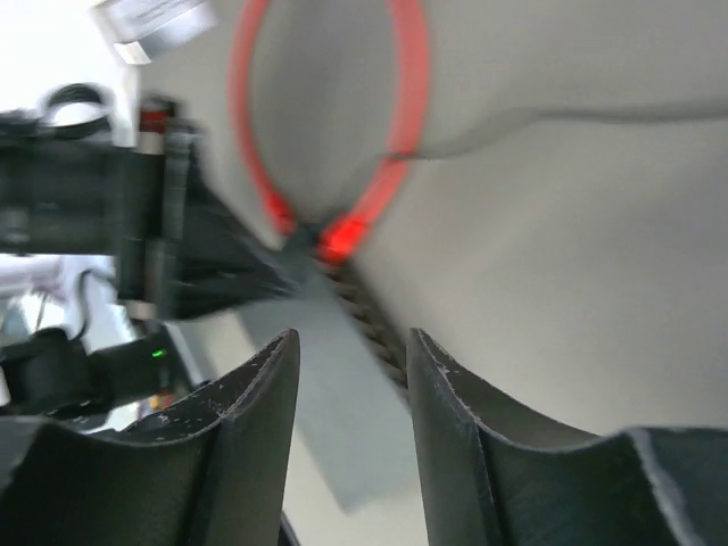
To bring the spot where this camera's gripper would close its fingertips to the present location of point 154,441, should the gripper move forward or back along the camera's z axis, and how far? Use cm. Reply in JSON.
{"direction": "back", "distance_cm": 9.1}

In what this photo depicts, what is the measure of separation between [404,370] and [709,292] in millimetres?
152

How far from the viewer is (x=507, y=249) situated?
0.209 meters

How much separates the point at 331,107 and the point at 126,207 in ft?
0.449

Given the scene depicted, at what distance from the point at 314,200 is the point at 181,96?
0.642ft

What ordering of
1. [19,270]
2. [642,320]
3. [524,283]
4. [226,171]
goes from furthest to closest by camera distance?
[19,270]
[226,171]
[524,283]
[642,320]

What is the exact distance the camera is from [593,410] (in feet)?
0.631

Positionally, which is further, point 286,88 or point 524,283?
point 286,88

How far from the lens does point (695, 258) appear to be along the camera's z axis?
16.0cm

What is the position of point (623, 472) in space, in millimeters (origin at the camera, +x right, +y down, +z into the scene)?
(20, 15, 34)

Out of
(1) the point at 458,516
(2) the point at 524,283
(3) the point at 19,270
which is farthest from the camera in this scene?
(3) the point at 19,270

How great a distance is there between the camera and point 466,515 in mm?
67

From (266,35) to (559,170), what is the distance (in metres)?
0.224

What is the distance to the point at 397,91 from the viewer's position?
238mm

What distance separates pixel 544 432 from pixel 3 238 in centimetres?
22.6

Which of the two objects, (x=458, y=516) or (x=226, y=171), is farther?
(x=226, y=171)

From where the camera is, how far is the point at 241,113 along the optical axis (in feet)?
1.099

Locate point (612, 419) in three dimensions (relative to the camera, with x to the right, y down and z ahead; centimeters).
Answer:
(10.6, 6.1, 18.8)

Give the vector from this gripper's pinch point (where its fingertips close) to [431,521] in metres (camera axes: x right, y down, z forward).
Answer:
(0.018, 0.032, -0.054)

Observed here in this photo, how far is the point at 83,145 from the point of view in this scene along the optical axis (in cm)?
20.0

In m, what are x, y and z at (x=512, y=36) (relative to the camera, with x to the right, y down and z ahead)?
(0.065, -0.105, 0.193)

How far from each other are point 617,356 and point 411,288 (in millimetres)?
107

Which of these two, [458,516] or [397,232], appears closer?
[458,516]

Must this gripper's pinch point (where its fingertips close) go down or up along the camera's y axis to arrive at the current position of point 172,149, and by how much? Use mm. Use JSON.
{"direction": "up", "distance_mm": 75}

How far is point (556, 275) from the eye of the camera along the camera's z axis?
0.195 meters

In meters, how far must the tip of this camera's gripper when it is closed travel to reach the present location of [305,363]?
0.155

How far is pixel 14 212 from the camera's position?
189mm
